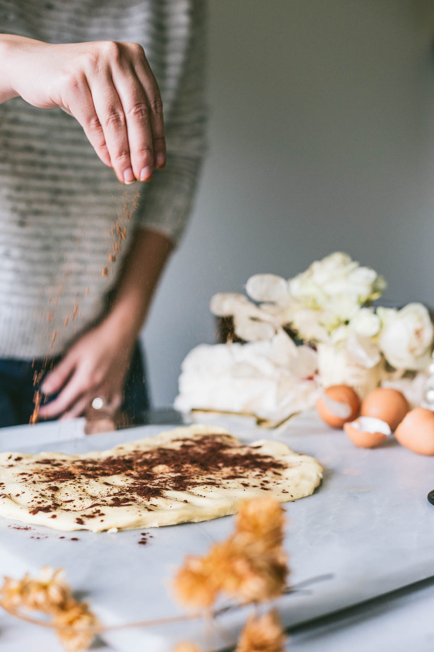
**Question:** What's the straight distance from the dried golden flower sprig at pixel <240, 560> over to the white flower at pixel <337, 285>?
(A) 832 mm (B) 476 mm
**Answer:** (B) 476 mm

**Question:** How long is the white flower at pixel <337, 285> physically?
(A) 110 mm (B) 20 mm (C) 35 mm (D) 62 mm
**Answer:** (A) 110 mm

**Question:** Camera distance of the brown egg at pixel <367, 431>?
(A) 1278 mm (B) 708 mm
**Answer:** (B) 708 mm

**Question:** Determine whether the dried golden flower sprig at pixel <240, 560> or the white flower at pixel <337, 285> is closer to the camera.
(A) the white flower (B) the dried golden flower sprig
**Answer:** (B) the dried golden flower sprig

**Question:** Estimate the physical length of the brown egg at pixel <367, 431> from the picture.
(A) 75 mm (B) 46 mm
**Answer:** (B) 46 mm

